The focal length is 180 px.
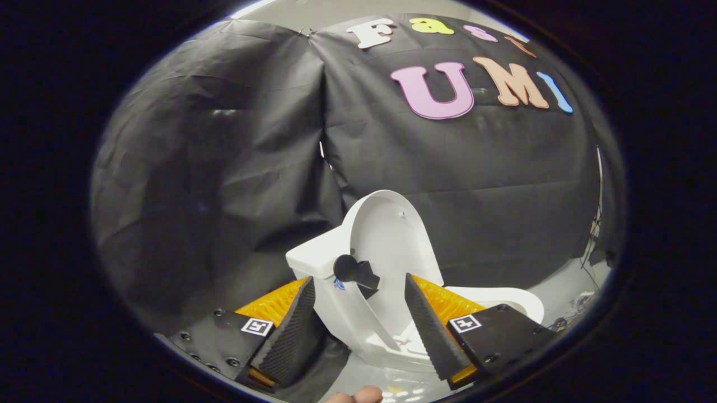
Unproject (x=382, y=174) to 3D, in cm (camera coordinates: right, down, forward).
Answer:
(7.6, -15.0, 69.3)

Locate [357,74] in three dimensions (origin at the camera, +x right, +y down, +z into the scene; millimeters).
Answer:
(-24, -678, 593)

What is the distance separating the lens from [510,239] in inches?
22.13

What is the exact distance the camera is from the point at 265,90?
44.1cm

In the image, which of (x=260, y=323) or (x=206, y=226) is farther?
(x=206, y=226)

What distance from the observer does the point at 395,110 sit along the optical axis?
23.83 inches

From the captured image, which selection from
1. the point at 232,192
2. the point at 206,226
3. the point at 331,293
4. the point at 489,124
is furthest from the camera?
the point at 489,124

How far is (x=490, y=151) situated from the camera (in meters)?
0.520

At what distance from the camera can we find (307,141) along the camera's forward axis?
580 millimetres

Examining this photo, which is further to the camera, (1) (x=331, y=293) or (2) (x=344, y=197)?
(2) (x=344, y=197)

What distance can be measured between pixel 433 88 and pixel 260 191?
72.8cm

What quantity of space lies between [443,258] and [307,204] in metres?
0.583

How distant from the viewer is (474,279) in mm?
655

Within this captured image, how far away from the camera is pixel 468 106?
493 mm

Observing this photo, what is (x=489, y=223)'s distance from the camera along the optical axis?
58.6cm

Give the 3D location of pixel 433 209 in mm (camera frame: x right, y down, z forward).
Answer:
(265, 3, 660)

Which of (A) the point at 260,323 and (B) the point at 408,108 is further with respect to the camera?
(B) the point at 408,108

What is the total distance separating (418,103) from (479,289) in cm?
74.3

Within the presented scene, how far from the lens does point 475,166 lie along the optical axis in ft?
1.834

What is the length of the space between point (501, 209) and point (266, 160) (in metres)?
0.826

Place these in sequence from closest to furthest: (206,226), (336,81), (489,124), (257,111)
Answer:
(206,226) → (257,111) → (489,124) → (336,81)

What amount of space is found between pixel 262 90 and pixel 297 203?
1.587 ft

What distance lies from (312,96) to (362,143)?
0.307 m
